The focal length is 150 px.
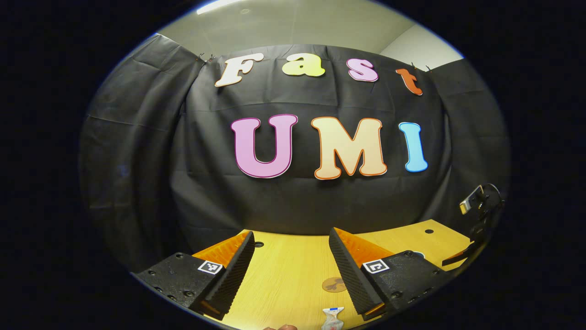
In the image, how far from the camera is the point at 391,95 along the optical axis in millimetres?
580

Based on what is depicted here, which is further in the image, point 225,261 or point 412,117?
point 412,117

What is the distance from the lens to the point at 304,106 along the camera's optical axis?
24.42 inches

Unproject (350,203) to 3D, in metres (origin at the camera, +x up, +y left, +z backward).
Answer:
(-0.180, -0.252, -0.592)

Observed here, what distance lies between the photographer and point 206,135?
63.3cm

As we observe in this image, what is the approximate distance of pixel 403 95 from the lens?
0.562 meters

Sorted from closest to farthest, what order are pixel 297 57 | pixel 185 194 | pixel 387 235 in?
pixel 387 235 → pixel 185 194 → pixel 297 57

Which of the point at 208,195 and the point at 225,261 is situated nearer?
the point at 225,261

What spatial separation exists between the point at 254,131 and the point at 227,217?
19.07 inches

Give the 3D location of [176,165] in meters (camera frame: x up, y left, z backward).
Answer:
(0.014, 0.625, -0.607)

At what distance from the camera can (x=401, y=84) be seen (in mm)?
565

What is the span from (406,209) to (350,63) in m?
1.004

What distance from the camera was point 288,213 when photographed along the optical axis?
0.622m

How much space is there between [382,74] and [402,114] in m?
0.341

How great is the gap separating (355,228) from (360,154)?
1.292 feet

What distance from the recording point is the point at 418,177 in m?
0.539

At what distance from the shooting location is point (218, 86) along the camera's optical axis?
0.676 metres
